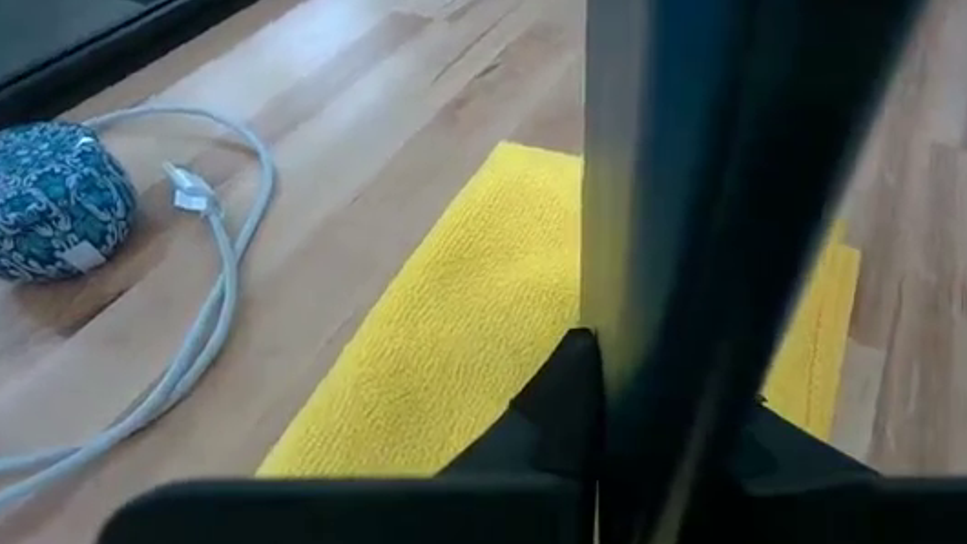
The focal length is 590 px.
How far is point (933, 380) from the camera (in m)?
0.198
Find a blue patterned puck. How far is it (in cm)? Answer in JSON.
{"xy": [59, 199], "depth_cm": 21.7}
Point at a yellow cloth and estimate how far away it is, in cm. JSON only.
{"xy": [467, 320], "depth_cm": 21.7}
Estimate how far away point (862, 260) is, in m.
0.232
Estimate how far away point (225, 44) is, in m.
0.363
